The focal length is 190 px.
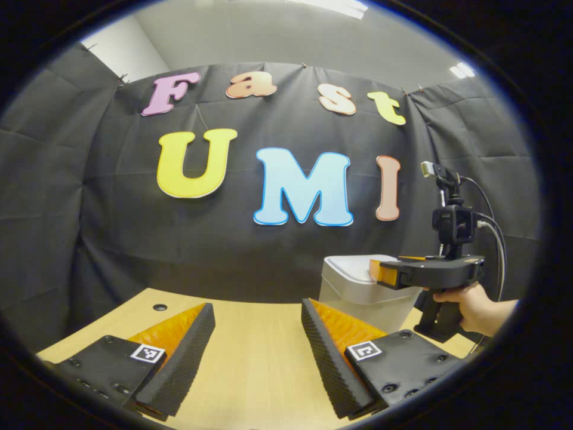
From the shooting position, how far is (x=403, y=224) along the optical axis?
0.761m

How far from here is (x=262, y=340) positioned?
459mm

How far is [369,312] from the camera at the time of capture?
0.306 m

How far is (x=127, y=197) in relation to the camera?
60.3 cm

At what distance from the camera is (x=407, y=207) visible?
76.2cm

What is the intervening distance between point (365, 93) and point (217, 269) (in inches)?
48.61

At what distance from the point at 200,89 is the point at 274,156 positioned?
553mm

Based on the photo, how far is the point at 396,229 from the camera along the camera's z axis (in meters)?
0.750

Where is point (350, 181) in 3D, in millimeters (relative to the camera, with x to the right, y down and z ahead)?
(263, -155, 741)

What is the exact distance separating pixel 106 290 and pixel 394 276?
1.151 meters

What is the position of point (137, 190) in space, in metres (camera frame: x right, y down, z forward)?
(-0.614, -0.127, 0.615)

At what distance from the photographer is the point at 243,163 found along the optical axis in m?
0.703

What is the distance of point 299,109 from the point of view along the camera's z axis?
29.50 inches

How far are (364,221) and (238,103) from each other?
2.593 ft

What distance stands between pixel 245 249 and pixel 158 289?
0.467m

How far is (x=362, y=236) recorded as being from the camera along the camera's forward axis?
0.731m

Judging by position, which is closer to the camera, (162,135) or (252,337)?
(252,337)

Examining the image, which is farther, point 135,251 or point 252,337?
point 135,251

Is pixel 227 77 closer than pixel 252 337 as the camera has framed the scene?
No

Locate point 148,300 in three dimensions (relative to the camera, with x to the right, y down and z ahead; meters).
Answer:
(-0.550, 0.402, 0.558)

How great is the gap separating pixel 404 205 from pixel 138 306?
1226 mm
